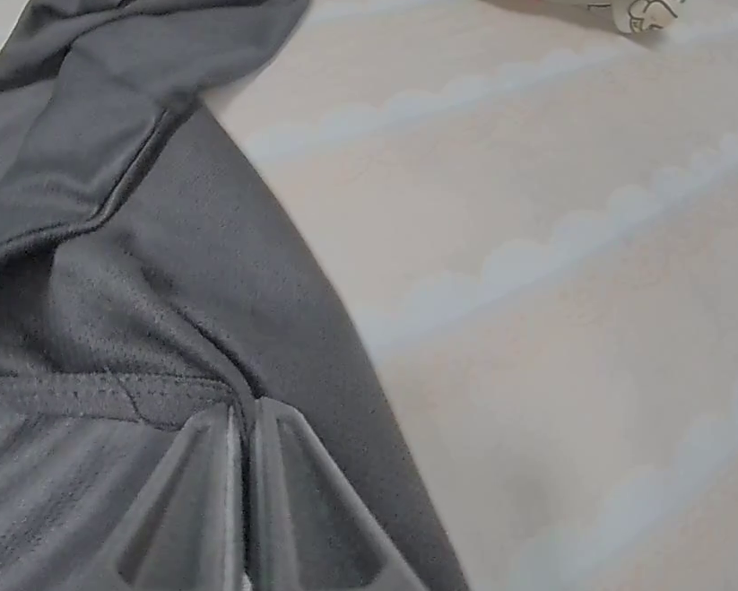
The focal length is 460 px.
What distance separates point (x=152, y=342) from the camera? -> About 110mm.
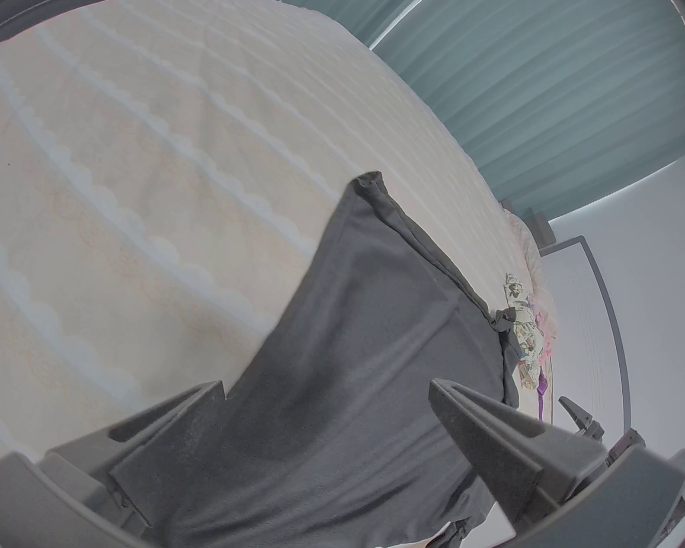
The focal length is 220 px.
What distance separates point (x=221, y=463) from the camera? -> About 88mm.
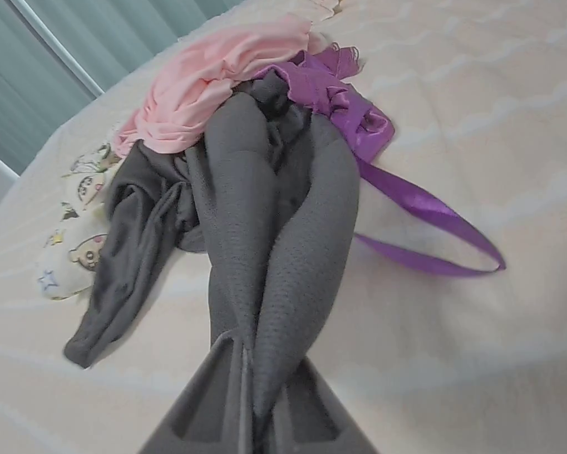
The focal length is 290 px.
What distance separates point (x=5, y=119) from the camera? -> About 1549mm.
